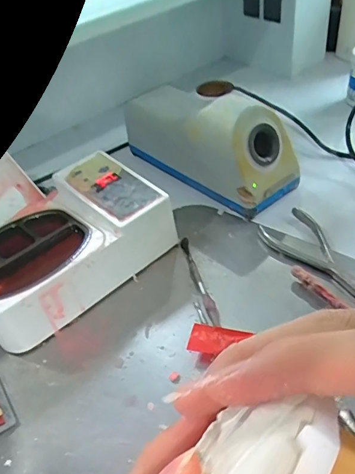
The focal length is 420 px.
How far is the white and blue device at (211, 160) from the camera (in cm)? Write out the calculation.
Endpoints: (136, 97), (296, 188)
Actual size ≈ 20.7 cm
Size in pixels = sqrt((296 - 136)^2 + (188 - 97)^2) = 184 px
Distance from the camera = focal length * actual size / size in pixels = 420 * 20.7 / 184 = 47.2 cm
